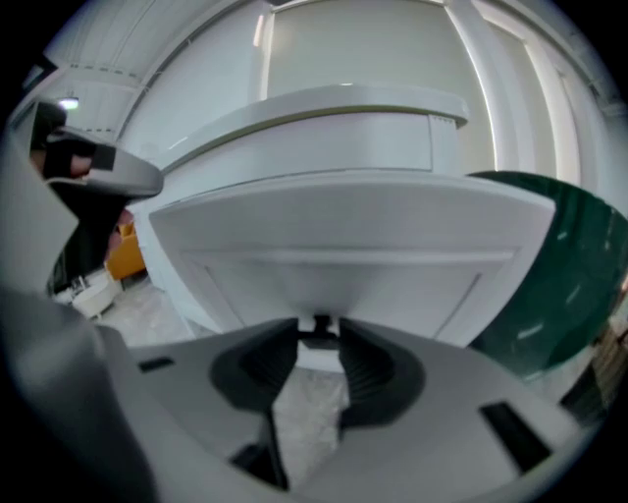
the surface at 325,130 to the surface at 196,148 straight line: 11.2 inches
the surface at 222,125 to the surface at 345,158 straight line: 9.8 inches
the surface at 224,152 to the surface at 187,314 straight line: 28.2 inches
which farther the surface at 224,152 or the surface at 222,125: The surface at 224,152
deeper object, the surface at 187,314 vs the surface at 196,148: The surface at 187,314
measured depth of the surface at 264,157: 9.1 inches
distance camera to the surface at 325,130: 7.7 inches
